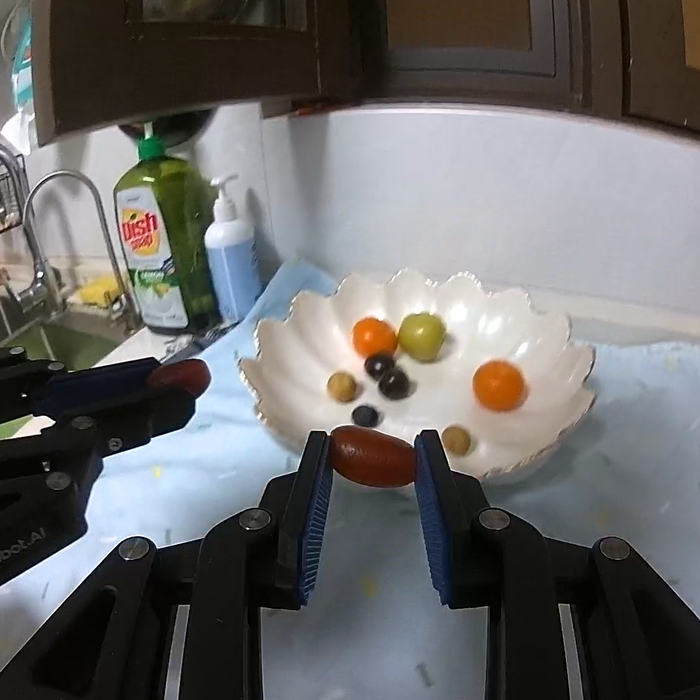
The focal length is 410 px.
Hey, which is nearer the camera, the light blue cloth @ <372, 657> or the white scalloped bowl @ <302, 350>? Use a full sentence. Comparing how far the light blue cloth @ <372, 657> and the white scalloped bowl @ <302, 350> are from the camera, the nearer is the light blue cloth.
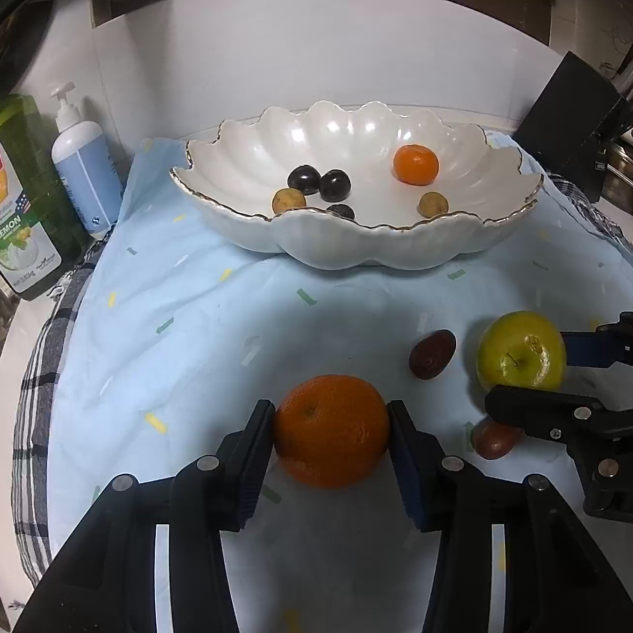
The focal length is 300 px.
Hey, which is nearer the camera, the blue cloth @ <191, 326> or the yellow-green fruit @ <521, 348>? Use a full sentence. Comparing how far the blue cloth @ <191, 326> and the yellow-green fruit @ <521, 348> are from the camera, the nearer is the yellow-green fruit.
